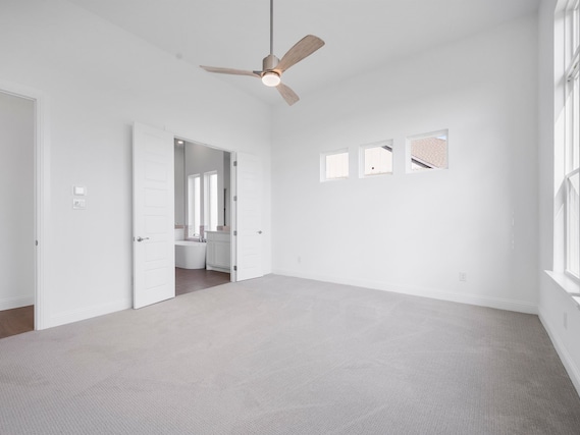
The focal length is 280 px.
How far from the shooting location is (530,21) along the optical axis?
3435 mm

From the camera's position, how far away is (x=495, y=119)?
3647 mm

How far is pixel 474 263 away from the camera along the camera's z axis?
3.78m

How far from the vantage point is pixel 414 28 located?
3.65 m

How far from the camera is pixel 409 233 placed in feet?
14.0

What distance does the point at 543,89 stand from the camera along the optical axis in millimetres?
3116

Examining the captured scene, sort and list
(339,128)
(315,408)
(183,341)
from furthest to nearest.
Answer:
1. (339,128)
2. (183,341)
3. (315,408)

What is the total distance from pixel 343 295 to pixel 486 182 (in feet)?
8.05

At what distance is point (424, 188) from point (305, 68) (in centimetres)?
268

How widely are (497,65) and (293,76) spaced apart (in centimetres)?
291

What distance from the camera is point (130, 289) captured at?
3651mm

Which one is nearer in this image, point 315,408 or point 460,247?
point 315,408

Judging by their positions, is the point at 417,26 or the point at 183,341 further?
the point at 417,26

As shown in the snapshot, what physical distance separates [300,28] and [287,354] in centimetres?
376

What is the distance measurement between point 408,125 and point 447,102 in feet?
1.88

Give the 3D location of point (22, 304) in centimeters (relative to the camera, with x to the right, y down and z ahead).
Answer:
(-361, 117, 374)

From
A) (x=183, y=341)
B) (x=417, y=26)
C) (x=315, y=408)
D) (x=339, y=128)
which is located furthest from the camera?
(x=339, y=128)

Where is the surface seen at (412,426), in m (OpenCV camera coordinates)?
(0.68, 1.16, 1.58)

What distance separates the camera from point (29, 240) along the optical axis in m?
3.84

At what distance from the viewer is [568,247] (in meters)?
2.64

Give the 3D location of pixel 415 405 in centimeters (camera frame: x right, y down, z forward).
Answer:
(77, 117, 175)

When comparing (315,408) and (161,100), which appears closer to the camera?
(315,408)

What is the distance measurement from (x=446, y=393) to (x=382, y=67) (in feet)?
14.7
